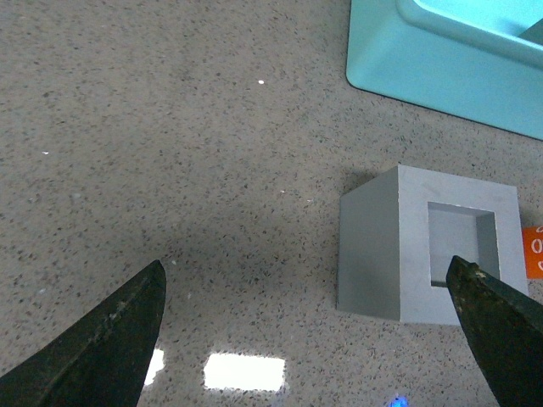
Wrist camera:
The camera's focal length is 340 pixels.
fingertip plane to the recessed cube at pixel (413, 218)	8.5 centimetres
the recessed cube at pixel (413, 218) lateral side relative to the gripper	right
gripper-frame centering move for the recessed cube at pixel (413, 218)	7.1 centimetres to the right, 3.4 centimetres down
